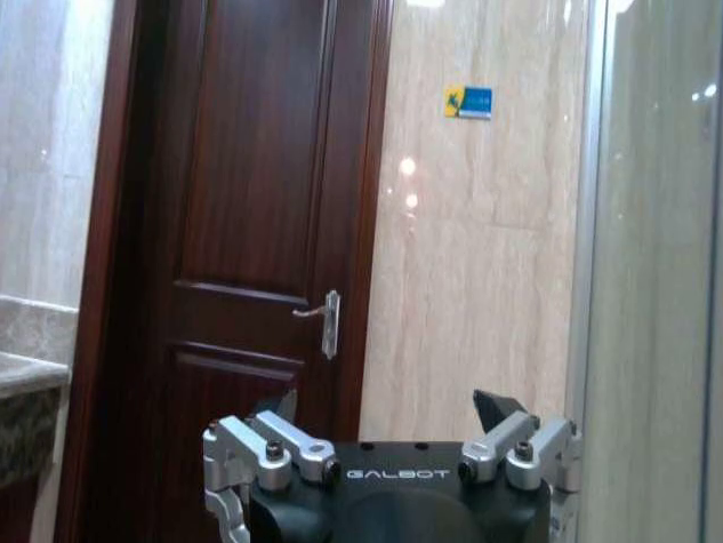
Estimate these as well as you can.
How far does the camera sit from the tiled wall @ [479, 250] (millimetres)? 946
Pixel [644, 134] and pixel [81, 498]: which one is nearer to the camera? pixel [644, 134]
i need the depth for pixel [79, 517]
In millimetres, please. 1030
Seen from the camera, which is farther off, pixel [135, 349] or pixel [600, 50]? pixel [135, 349]
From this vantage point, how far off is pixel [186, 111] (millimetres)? 1189
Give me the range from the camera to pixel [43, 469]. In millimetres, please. 1035
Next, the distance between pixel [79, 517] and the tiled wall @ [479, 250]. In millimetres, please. 1217
